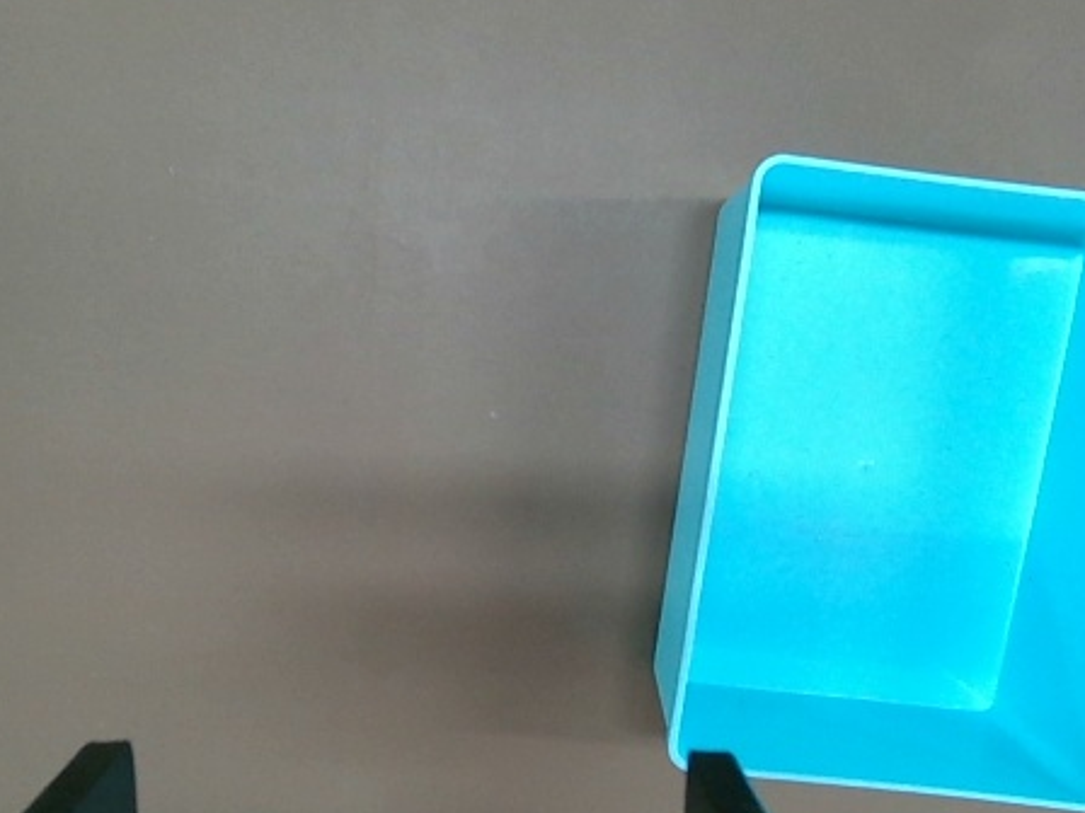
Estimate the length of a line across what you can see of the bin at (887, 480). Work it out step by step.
Physical size ≈ 31.4 cm
Edges: (898, 789), (983, 182)
Size in the image = √((983 − 898)² + (789 − 182)²) = 613 px
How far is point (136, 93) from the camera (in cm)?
53.4
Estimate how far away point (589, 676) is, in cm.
58.1
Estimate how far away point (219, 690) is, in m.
0.58
